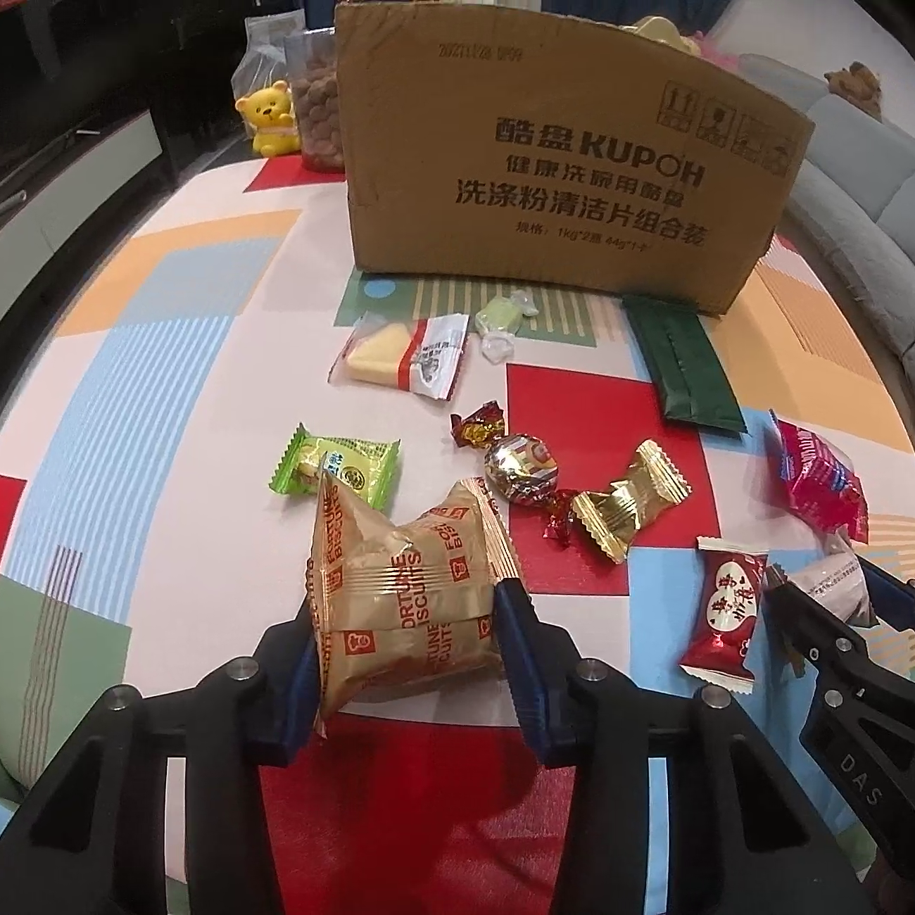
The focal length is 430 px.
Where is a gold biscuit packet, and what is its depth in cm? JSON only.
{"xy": [399, 598], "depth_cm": 9.2}
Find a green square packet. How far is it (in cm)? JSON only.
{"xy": [680, 360], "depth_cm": 18.5}
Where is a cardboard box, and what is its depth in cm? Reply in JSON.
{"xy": [520, 144], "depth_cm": 14.0}
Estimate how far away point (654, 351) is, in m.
0.188
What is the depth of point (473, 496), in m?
0.131
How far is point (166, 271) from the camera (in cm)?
24.7
